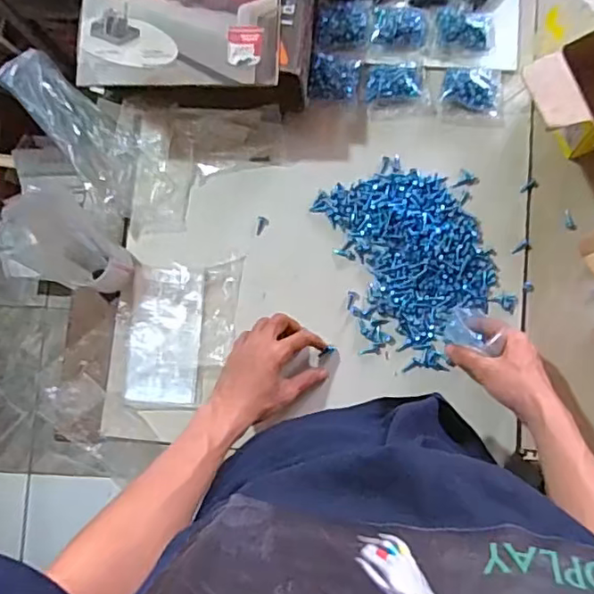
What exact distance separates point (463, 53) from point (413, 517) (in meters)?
0.571

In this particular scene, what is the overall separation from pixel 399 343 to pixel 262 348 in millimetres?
159

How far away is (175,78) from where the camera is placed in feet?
2.026

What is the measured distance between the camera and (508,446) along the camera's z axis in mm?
625

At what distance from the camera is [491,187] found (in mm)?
671

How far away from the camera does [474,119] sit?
0.688 meters

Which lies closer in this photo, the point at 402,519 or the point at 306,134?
the point at 402,519

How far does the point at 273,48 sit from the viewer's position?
24.11 inches

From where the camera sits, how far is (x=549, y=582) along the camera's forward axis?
0.885 feet

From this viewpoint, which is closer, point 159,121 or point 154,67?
point 154,67

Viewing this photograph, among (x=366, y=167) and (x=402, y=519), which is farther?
(x=366, y=167)

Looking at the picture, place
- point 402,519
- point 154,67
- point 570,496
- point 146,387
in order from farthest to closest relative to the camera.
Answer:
point 146,387 > point 154,67 > point 570,496 > point 402,519

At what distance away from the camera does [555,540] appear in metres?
0.295

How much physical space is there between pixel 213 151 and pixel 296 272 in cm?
17.7

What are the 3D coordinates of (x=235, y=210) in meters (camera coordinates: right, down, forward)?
(-0.072, -0.102, 0.703)

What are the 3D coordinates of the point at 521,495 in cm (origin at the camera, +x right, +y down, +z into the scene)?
(13.0, 11.5, 32.3)

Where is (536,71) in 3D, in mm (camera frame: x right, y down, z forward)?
(241, -227, 565)

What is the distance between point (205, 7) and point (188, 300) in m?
0.315

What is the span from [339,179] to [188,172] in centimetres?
18.0

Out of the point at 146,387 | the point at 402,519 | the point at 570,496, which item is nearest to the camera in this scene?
the point at 402,519

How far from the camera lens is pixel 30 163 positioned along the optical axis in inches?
56.63

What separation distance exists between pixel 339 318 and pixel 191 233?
0.204 meters

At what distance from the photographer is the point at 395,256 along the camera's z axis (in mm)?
666
